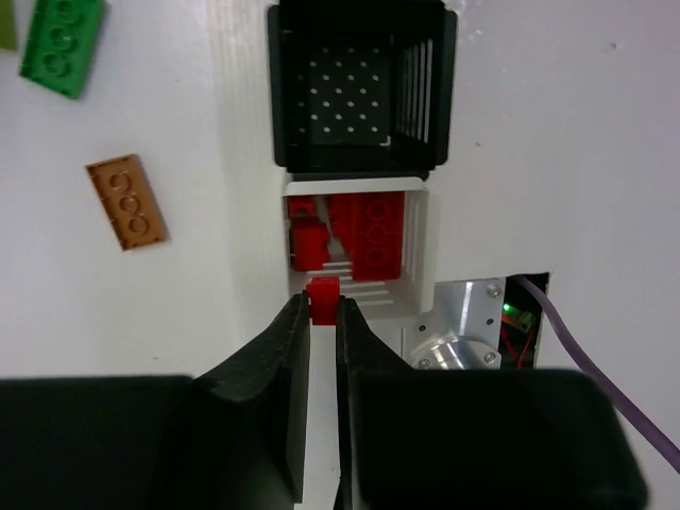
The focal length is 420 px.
To widen the gap between the red lego near (324,287) and the green brick near (65,26) by nudging only the green brick near (65,26), which side of the green brick near (65,26) do you touch, right or left, in the camera's view?
Answer: Right.
If the picture loses rows of pixels from its top, does the green brick near (65,26) outlast the red lego near (324,287)?
Answer: No.
Is the green brick near (65,26) less or more of a hazard to an arm working on the left side of the view than to one on the right?
Answer: More.
Suppose the gripper picks items starting from the bottom of the frame and working up. Which of the red lego near (324,287) or the green brick near (65,26) does it pick first?
Answer: The red lego.
To focus on the red lego near (324,287) instead of the green brick near (65,26), should a photographer set the lens farther or nearer?
Answer: Nearer.
